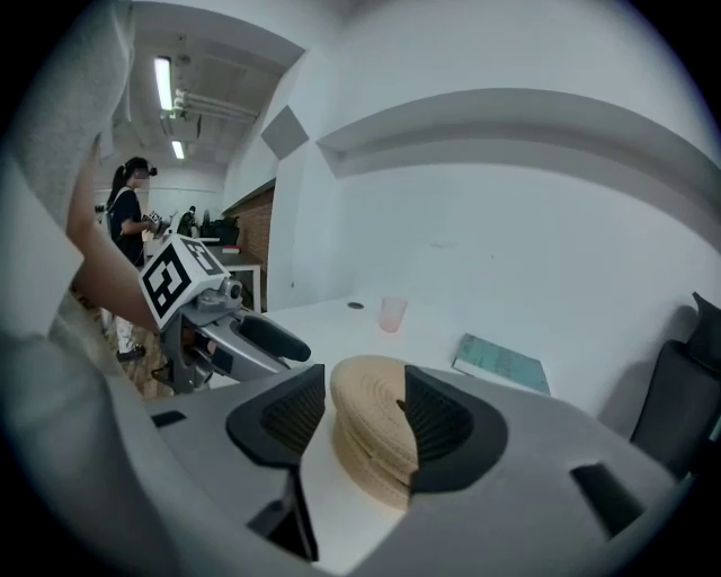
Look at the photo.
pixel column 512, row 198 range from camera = 37.4 cm.
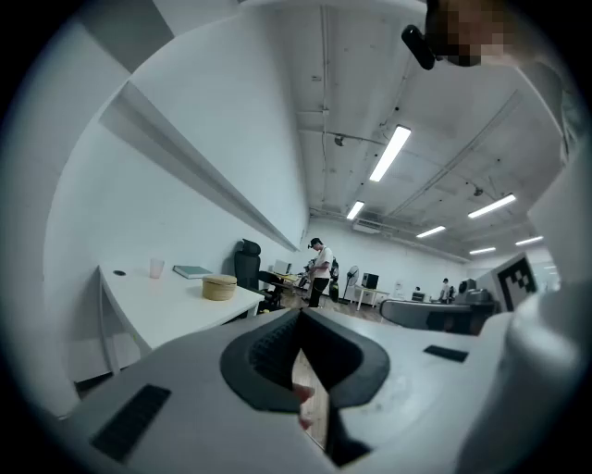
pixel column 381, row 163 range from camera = 201.9 cm.
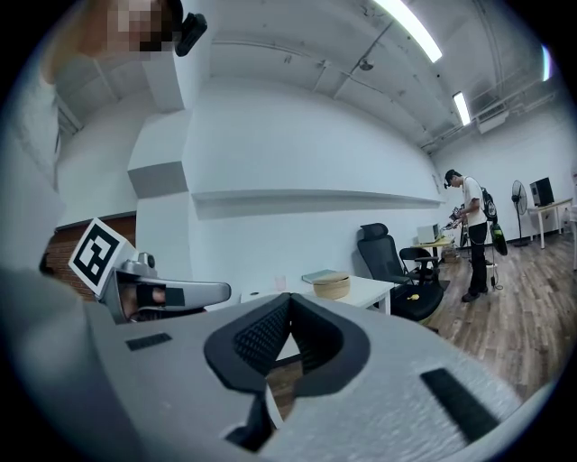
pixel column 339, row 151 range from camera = 136.2 cm.
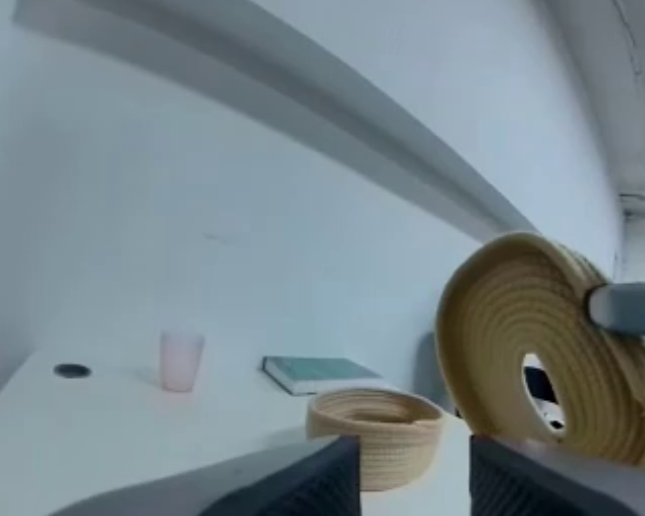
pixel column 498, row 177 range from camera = 105.3 cm.
